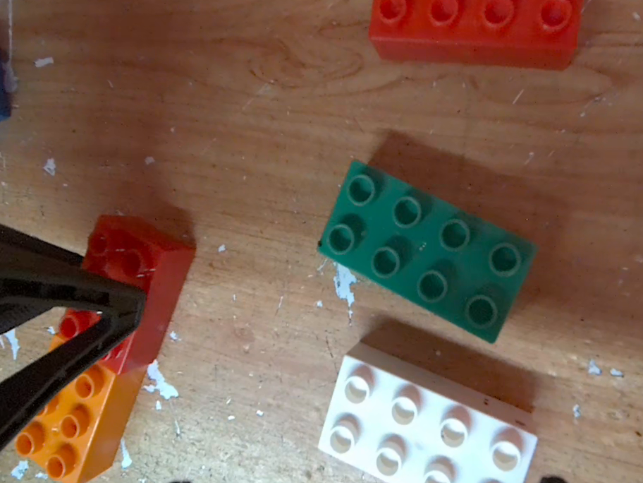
How far away from the viewer does the dark green brick at x=439, y=256 sit?
15.0 centimeters

Give me the longest visible dimension of the dark green brick at x=439, y=256.
6.3 centimeters

